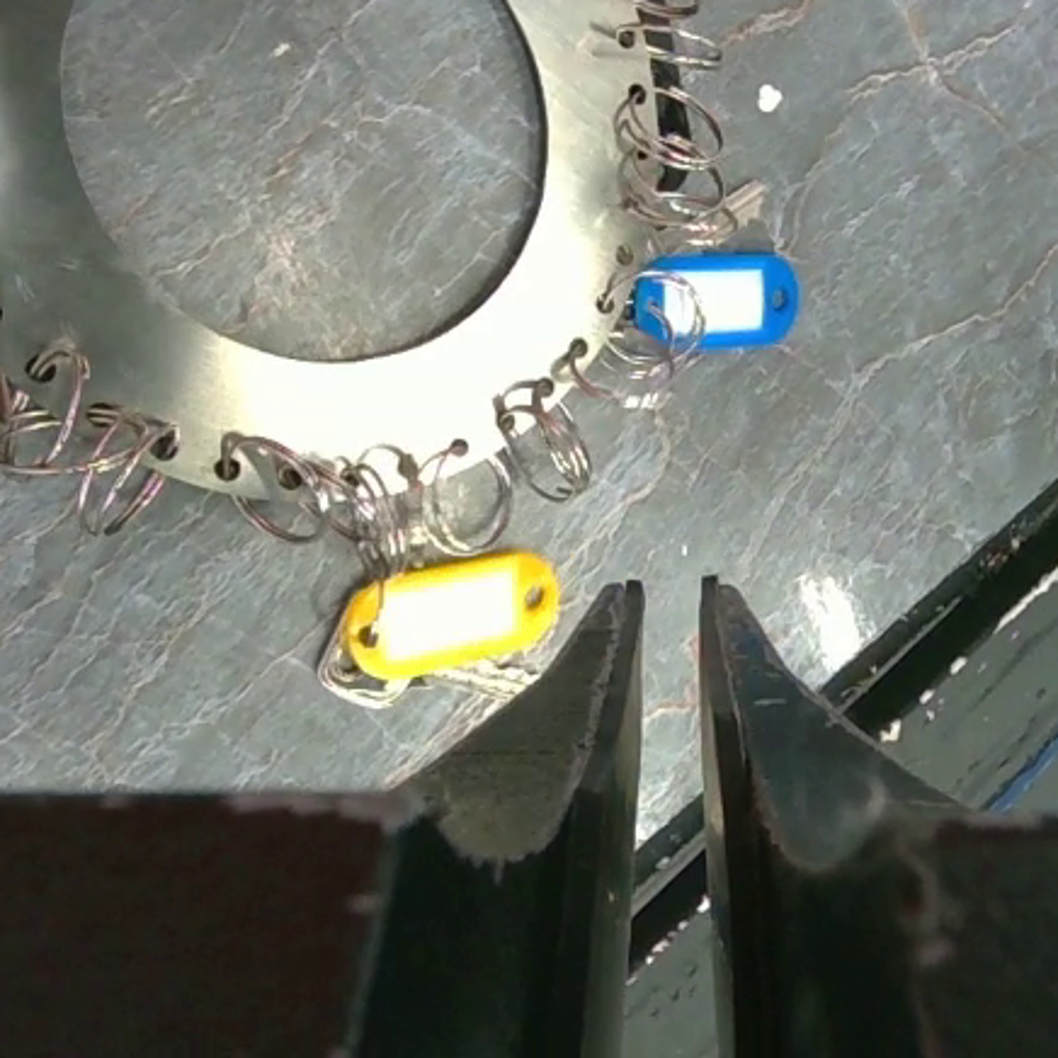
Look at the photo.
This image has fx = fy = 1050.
Reading the scene right to left like a line of text, which comes first, the yellow key at column 450, row 615 or the blue key at column 741, row 282? -> the blue key
If you're looking at the blue key at column 741, row 282 in the image and want to look at the yellow key at column 450, row 615 next, which way do you shift your gaze, left or right? -> left
